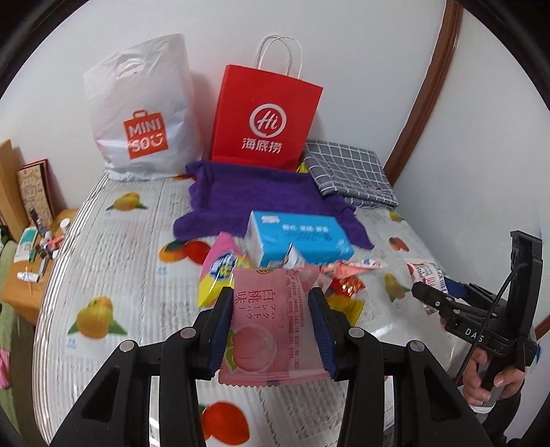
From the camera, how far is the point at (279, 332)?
9.8 centimeters
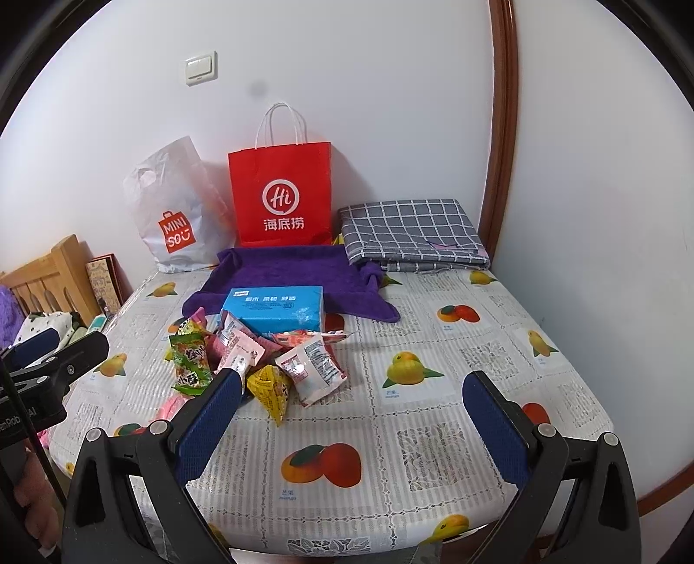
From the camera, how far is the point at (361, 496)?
20.9 centimeters
